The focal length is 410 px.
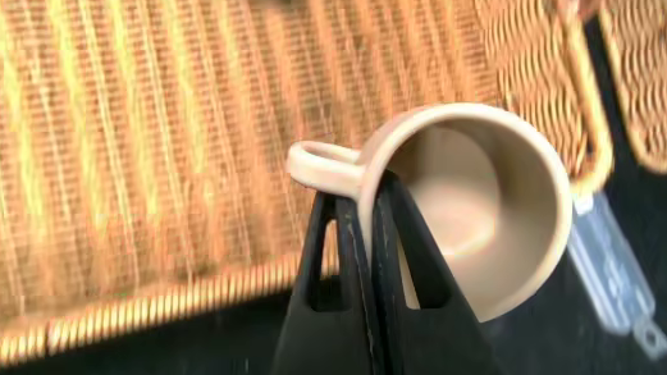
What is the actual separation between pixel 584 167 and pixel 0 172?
0.291 metres

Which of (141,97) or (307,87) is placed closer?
(141,97)

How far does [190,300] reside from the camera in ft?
0.511

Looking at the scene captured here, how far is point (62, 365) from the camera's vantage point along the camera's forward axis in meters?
0.201

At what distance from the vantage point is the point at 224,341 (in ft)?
0.723

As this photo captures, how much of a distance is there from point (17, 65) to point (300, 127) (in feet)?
0.484

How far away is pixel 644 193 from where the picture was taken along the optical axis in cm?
30.0

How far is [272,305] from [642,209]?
26.9 centimetres

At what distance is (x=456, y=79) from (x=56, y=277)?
0.251 meters

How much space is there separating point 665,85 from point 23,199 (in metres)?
0.384

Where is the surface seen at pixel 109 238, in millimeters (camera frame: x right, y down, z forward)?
(-113, 26, 204)

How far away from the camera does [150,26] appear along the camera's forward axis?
22.5 centimetres

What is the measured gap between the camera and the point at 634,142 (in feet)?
0.993

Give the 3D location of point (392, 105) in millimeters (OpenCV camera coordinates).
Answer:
(36, -50, 256)

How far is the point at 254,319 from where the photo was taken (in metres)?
0.225

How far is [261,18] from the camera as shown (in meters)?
0.241

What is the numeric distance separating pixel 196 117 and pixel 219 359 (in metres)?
0.132

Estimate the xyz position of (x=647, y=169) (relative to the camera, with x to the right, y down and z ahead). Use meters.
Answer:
(0.229, -0.013, 0.305)

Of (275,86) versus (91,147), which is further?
(275,86)

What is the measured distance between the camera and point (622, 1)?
29.1 centimetres

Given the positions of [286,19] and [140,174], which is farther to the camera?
[286,19]
